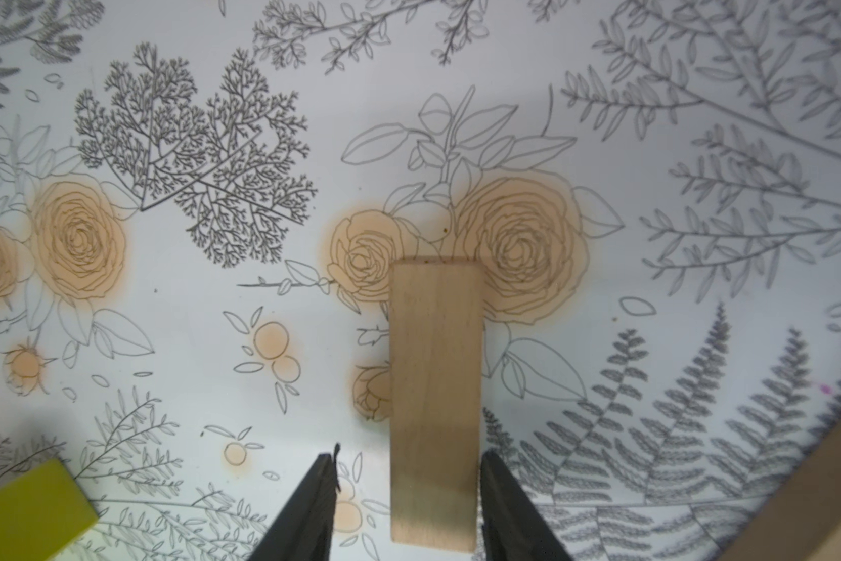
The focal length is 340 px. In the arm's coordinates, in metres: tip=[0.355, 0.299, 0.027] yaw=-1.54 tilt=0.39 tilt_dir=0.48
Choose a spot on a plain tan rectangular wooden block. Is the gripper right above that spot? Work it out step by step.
Plain tan rectangular wooden block: pixel (434, 382)
Going straight down, the gripper lands at: (405, 471)
Offset right in the picture ≈ 0.008 m
Offset up in the picture ≈ 0.026 m
Picture right, in the arm's axes = (cos(yaw), sin(yaw)) = (cos(-1.54), sin(-1.54)) = (0.031, -1.000)
Picture up, in the arm's axes = (-sin(yaw), cos(yaw)) = (1.000, 0.031)
Move = offset right * picture right + offset up * picture up = 0.008 * (0.031, -1.000) + 0.026 * (1.000, 0.031) = (0.026, -0.007) m
Goal = tip + move = (0.355, 0.299) + (0.026, -0.007) = (0.381, 0.292) m
Distance to move = sqrt(0.026^2 + (-0.007)^2) = 0.027 m
Lined up (within 0.02 m)? 0.027 >= 0.02, so no
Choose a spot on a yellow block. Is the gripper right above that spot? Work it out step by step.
Yellow block: pixel (12, 514)
Going straight down, the gripper lands at: (405, 471)
Offset right in the picture ≈ -0.137 m
Offset up in the picture ≈ -0.028 m
Picture right, in the arm's axes = (cos(yaw), sin(yaw)) = (cos(-1.54), sin(-1.54)) = (0.031, -1.000)
Picture up, in the arm's axes = (-sin(yaw), cos(yaw)) = (1.000, 0.031)
Move = offset right * picture right + offset up * picture up = -0.137 * (0.031, -1.000) + (-0.028) * (1.000, 0.031) = (-0.032, 0.136) m
Goal = tip + move = (0.355, 0.299) + (-0.032, 0.136) = (0.323, 0.435) m
Distance to move = sqrt((-0.032)^2 + 0.136^2) = 0.140 m
Lined up (within 0.02 m)? 0.140 >= 0.02, so no
